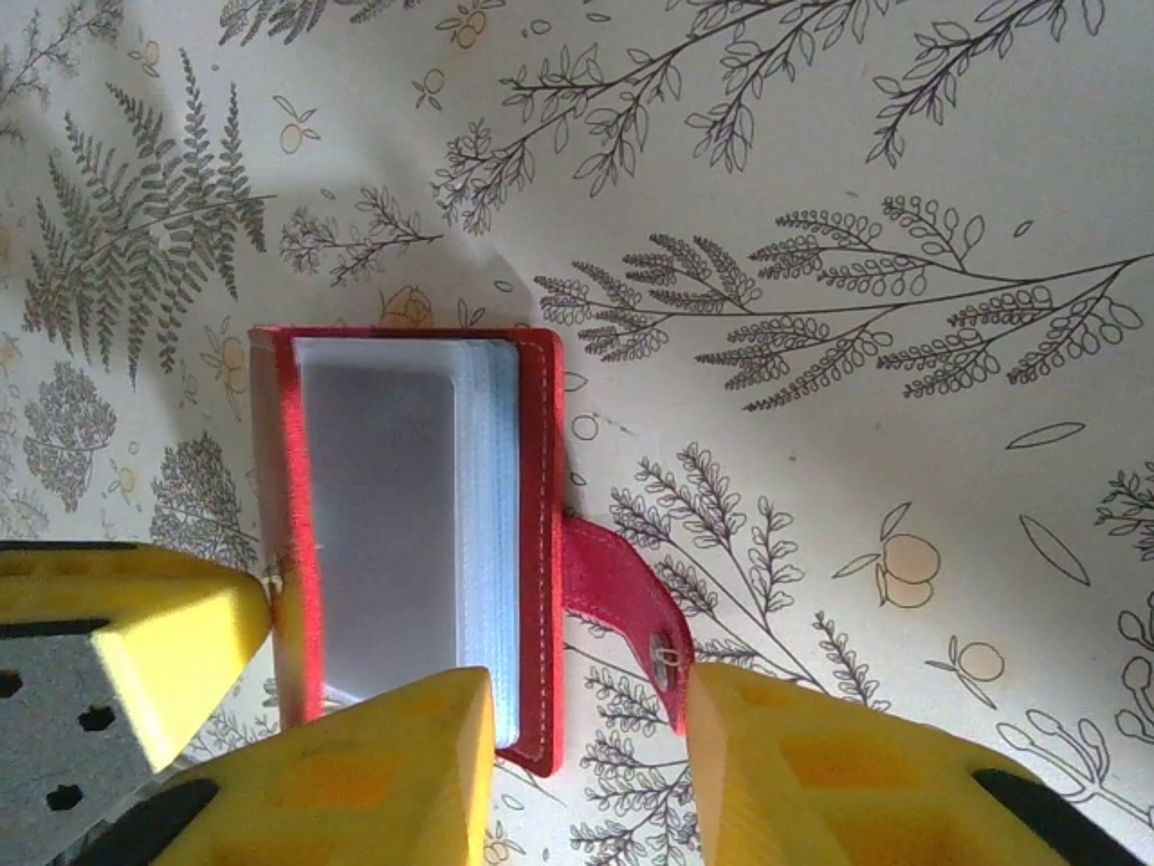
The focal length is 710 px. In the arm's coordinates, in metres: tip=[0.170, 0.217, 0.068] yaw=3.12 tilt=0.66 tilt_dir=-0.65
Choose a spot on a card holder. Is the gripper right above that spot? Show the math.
Card holder: pixel (388, 524)
Going straight down, the gripper lands at: (737, 590)
Gap right in the picture ≈ -0.071 m
Gap up in the picture ≈ 0.011 m
Picture right, in the arm's axes = (cos(yaw), sin(yaw)) = (cos(3.12), sin(3.12)) = (-1.000, 0.022)
Picture up, in the arm's axes = (-sin(yaw), cos(yaw)) = (-0.022, -1.000)
Move = gap right * picture right + gap up * picture up = -0.071 * (-1.000, 0.022) + 0.011 * (-0.022, -1.000) = (0.071, -0.013) m
Goal = tip + move = (0.170, 0.217) + (0.071, -0.013) = (0.241, 0.204) m
Distance to move = sqrt(0.071^2 + (-0.013)^2) = 0.072 m
Lined up (within 0.02 m)? 0.072 >= 0.02, so no
